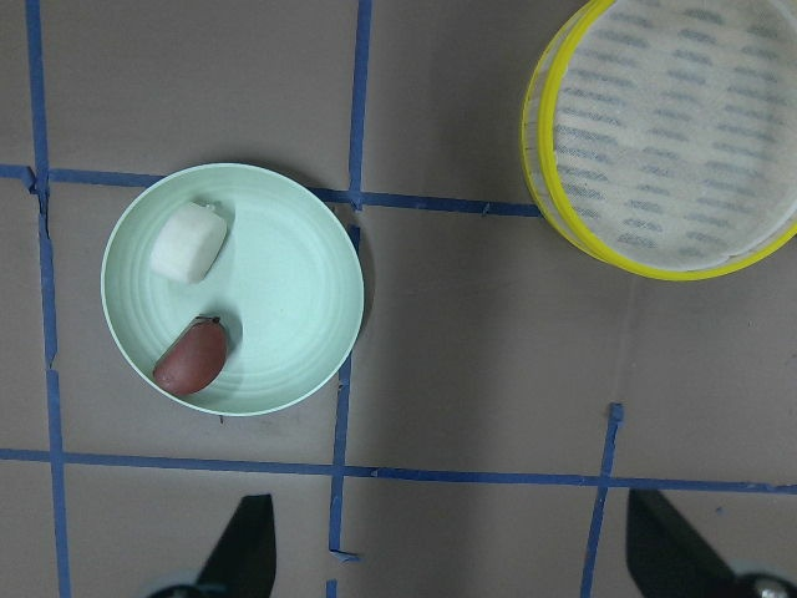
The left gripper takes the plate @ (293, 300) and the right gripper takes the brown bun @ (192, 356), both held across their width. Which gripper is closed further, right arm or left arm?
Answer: right arm
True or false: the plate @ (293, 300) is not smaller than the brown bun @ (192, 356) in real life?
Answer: true
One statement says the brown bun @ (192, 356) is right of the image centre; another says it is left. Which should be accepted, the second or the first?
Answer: the second
